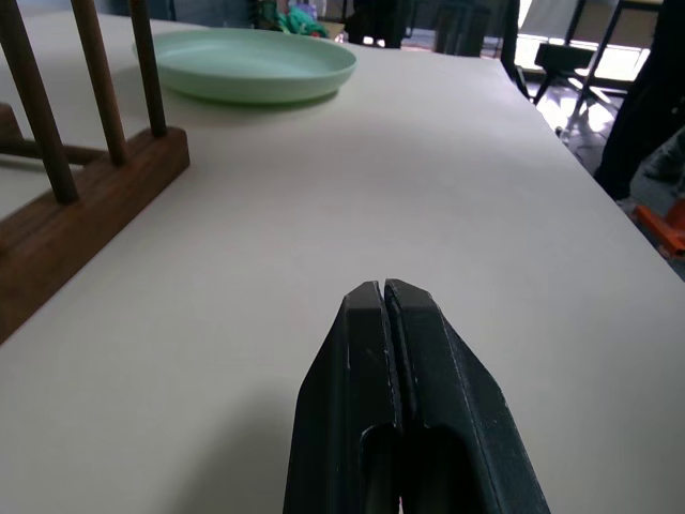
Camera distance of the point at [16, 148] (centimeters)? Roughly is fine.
Around 22 cm
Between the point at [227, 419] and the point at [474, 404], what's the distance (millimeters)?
Around 77 mm
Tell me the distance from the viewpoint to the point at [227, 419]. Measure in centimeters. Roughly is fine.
Around 12 cm
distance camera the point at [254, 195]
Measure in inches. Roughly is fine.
Around 9 in
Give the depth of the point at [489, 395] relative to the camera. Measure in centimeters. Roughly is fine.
Around 7 cm
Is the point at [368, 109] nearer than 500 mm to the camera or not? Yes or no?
Yes
